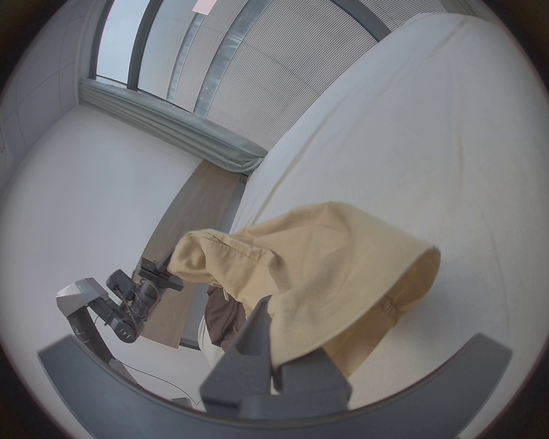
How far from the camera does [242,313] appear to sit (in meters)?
0.399

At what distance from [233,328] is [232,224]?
29.80 inches

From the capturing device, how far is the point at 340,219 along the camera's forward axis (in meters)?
0.202

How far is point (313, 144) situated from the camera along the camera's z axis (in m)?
0.509

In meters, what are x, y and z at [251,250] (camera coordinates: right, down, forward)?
(-0.038, 0.051, 0.244)

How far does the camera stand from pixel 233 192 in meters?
1.274

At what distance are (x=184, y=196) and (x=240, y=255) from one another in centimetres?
104.1

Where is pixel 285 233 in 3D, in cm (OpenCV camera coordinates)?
(1.9, 2.3, 25.7)

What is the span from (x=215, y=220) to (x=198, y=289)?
51.0cm

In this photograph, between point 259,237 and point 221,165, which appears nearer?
point 259,237

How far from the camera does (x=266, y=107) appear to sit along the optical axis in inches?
39.55

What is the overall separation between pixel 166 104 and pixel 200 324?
166.6 centimetres

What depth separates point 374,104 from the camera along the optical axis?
11.29 inches

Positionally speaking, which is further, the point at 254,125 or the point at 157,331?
the point at 254,125

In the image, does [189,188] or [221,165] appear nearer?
[189,188]

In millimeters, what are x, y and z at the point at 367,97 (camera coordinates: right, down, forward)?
(285, -373, 323)

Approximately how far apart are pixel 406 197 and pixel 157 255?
1134 mm

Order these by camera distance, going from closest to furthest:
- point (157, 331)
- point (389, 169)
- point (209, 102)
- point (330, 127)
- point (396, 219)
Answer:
1. point (396, 219)
2. point (389, 169)
3. point (330, 127)
4. point (157, 331)
5. point (209, 102)

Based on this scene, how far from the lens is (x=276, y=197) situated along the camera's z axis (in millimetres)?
574

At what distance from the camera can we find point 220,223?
1.102m

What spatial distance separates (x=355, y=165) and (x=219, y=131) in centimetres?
120.9

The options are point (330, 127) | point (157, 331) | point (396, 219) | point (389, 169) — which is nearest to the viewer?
point (396, 219)

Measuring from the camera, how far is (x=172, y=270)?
24.6cm
